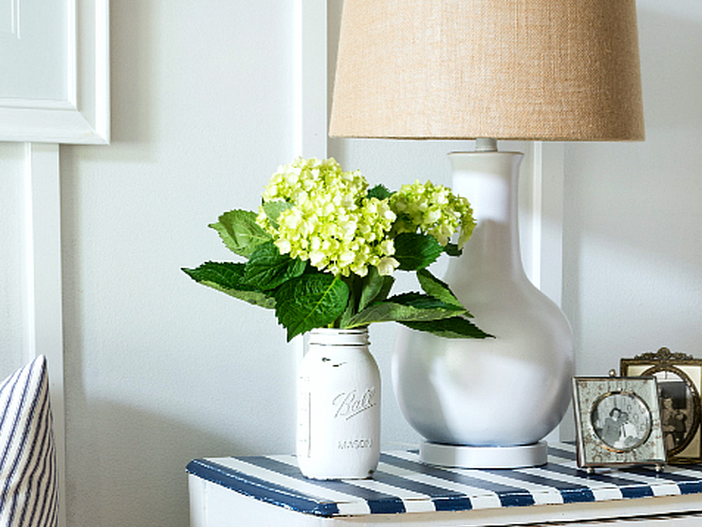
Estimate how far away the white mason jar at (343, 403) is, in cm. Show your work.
Edge pixels: (340, 328), (340, 478)
True size ~ 16.6 cm
Size in pixels = 478 - 328 = 150 px
Focal length ~ 1400 px
Distance from the camera = focal length * true size / size in pixels = 1400 * 16.6 / 150 = 154.9 cm
